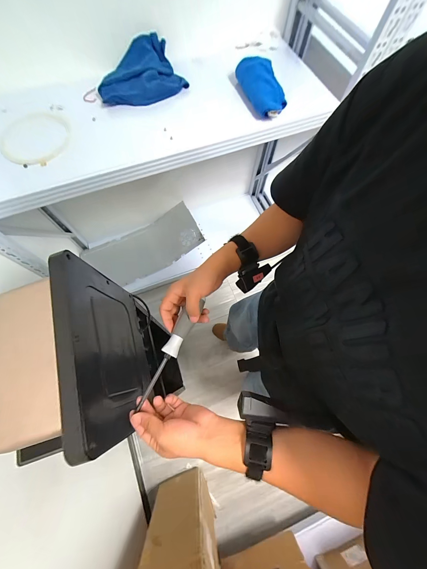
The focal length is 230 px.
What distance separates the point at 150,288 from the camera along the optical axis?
4.392 feet

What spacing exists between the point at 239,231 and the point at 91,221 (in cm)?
99.7

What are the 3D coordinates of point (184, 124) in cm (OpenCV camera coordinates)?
(-10.4, -57.5, 81.7)

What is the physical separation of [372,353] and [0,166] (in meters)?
1.189

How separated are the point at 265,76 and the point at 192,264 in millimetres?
916

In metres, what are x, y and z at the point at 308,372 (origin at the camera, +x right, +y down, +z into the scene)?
(0.140, 0.131, 0.336)

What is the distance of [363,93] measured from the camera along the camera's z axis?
0.226 metres

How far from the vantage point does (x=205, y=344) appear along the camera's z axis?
132.5 centimetres

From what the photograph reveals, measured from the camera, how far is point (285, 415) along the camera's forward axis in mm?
320

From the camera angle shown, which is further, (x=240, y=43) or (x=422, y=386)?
(x=240, y=43)

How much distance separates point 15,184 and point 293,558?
170.4 centimetres

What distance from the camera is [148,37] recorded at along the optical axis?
67.3 centimetres

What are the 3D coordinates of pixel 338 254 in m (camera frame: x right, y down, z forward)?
(0.136, -0.033, 0.247)

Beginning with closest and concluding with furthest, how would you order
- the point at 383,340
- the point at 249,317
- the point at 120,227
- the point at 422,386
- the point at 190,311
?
the point at 422,386 < the point at 383,340 < the point at 190,311 < the point at 249,317 < the point at 120,227

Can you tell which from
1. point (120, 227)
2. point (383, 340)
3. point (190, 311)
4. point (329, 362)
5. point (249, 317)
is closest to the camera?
point (383, 340)

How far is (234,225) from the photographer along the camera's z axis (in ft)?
5.513

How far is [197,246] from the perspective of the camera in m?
1.364

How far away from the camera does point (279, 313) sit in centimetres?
38.9

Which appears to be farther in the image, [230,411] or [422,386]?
[230,411]

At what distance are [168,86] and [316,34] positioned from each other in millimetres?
633

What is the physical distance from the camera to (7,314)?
0.366 meters

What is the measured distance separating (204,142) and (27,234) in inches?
29.69

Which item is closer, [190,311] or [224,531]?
[190,311]
